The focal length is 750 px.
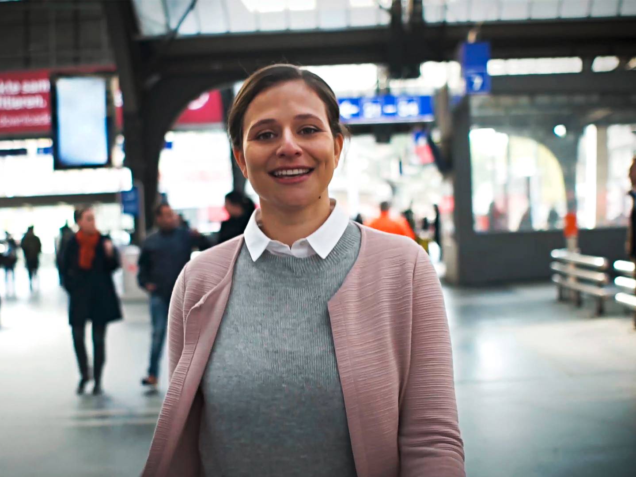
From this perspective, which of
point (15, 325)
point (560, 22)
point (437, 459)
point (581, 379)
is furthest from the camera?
point (560, 22)

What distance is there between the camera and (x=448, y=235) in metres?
16.6

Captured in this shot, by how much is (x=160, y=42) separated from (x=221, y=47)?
50.8 inches

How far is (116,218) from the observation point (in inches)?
1425

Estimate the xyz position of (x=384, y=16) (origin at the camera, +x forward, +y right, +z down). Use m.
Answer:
(15.72, 1.40, -4.67)

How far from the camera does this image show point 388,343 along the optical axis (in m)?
1.53

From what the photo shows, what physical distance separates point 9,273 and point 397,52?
19937 millimetres

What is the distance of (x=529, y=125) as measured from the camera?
15407 mm

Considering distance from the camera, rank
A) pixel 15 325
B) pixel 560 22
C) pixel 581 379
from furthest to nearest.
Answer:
pixel 560 22
pixel 15 325
pixel 581 379

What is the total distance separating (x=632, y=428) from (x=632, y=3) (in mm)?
13213

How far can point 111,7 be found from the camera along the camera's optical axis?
13594 mm

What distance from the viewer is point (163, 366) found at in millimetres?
8168

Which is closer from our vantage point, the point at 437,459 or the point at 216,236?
the point at 437,459

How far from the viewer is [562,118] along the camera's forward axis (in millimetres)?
15441

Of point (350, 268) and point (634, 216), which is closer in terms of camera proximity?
point (350, 268)

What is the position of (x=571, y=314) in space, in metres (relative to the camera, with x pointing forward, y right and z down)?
(10.50, 3.52, 1.06)

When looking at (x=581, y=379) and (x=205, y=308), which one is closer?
(x=205, y=308)

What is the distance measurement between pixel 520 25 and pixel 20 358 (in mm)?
11967

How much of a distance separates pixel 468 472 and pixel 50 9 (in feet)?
56.2

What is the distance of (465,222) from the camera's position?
15.5 metres

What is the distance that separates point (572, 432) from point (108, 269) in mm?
4382

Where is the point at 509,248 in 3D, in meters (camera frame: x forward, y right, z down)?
(15.52, 3.95, 0.21)

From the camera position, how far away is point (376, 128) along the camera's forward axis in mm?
20654
